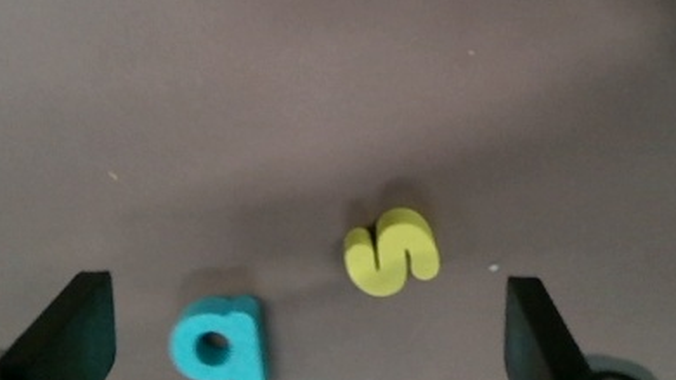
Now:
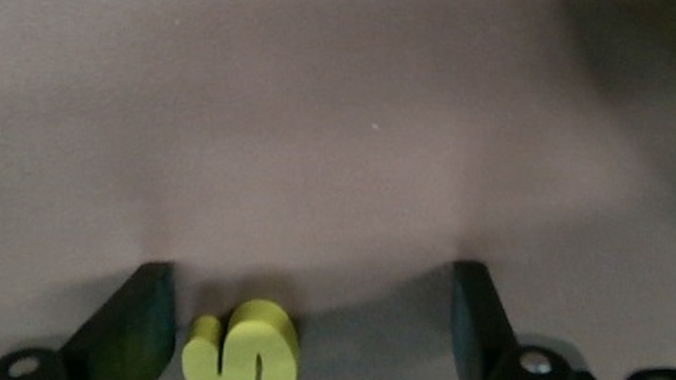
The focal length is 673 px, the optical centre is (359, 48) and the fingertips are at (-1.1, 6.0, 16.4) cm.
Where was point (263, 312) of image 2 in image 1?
[403, 216]
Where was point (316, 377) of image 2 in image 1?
[454, 259]
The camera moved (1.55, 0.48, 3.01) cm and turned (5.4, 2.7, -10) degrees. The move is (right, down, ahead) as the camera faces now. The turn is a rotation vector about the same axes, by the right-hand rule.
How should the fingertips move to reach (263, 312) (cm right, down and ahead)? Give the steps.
In image 1: (403, 216)
Lens distortion: small
With the camera's turn undone = (403, 216) rotated by (-5.4, -2.7, 10) degrees = (336, 287)
Parallax in x = 336 - 263 = 73 px
Pixels from centre = 336 - 359 = -23 px
Depth = (focal length * move right - pixels from centre * move ahead) / parallax = (673 * 1.55 - (-23) * 3.01) / 73 = (1043.15 - (-69.23)) / 73 = 1112.38 / 73 = 15.2 cm
Right of the camera = (x - centre x) * depth / focal length = (263 - 359) * 15.2 / 673 = -2.2 cm
Down from the camera = (y - centre y) * depth / focal length = (312 - 48) * 15.2 / 673 = 6.0 cm
From the fingertips = (right, down, depth) - fingertips = (-2.2, 6.0, 15.2) - (-1.1, 6.0, 16.4) = (-1.1, 0.0, -1.2) cm
Between the fingers? yes
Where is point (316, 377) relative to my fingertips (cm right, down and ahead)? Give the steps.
In image 1: (454, 259)
Lens distortion: small
With the camera's turn undone = (454, 259) rotated by (-5.4, -2.7, 10) degrees = (380, 341)
Parallax in x = 380 - 316 = 64 px
Pixels from centre = 380 - 359 = 21 px
Depth = (focal length * move right - pixels from centre * move ahead) / parallax = (673 * 1.55 - 21 * 3.01) / 64 = (1043.15 - 63.21) / 64 = 979.94 / 64 = 15.3 cm
Right of the camera = (x - centre x) * depth / focal length = (316 - 359) * 15.3 / 673 = -1.0 cm
Down from the camera = (y - centre y) * depth / focal length = (377 - 48) * 15.3 / 673 = 7.5 cm
From the fingertips = (right, down, depth) - fingertips = (-1.0, 7.5, 15.3) - (-1.1, 6.0, 16.4) = (0.1, 1.5, -1.1) cm
Between the fingers? maybe
